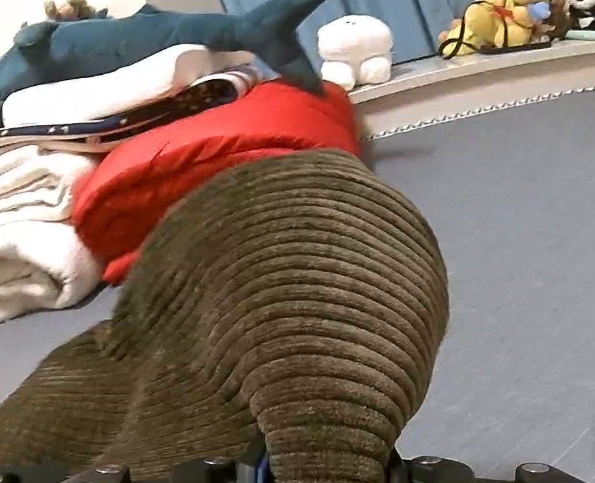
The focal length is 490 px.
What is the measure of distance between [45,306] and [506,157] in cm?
108.9

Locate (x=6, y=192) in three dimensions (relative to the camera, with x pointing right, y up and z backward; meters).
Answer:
(-0.718, 0.148, -1.054)

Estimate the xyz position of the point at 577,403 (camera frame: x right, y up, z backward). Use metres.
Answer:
(0.217, -0.119, -0.316)

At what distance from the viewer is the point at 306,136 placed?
2.811ft

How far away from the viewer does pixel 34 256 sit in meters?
1.00

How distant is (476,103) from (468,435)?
115.0cm

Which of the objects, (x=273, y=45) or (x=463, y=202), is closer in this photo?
(x=463, y=202)

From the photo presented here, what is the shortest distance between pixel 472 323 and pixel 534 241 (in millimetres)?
178

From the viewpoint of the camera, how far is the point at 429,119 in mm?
1324

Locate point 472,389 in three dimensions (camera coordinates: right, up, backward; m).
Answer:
(0.148, -0.122, -0.379)

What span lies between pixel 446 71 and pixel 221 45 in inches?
24.52

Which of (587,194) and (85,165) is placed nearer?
(587,194)

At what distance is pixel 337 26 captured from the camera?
1.35m

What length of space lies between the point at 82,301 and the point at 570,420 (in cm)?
100.2

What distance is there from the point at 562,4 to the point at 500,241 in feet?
3.79

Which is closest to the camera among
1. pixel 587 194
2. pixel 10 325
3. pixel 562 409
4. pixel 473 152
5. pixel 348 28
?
pixel 562 409

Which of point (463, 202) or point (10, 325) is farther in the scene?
point (10, 325)

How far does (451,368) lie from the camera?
1.359 ft

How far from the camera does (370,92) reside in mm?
1317

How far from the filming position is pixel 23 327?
1.05 meters

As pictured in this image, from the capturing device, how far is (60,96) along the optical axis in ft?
3.39

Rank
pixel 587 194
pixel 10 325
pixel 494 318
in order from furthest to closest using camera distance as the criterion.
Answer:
1. pixel 10 325
2. pixel 587 194
3. pixel 494 318

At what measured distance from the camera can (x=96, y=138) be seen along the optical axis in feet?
3.38
